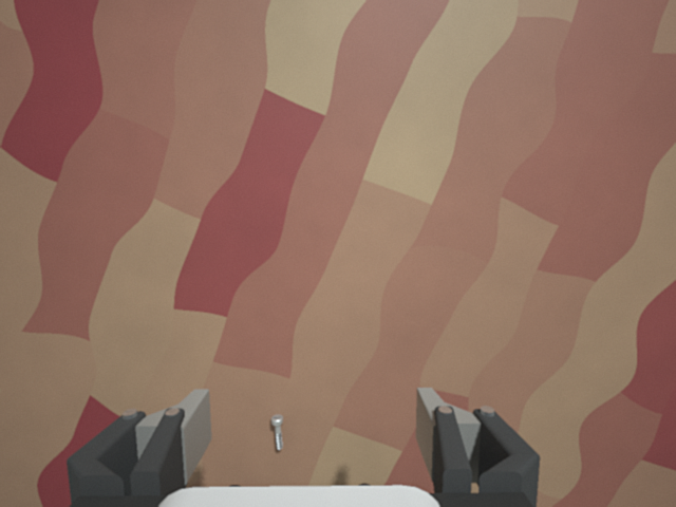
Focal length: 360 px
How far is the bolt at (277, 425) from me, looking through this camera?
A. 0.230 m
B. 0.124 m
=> A
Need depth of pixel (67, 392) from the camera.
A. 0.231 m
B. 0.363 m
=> A
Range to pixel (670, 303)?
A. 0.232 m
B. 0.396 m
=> A
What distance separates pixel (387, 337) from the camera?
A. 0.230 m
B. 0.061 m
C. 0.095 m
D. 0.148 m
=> A
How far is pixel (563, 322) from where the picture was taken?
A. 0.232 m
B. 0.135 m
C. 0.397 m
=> A
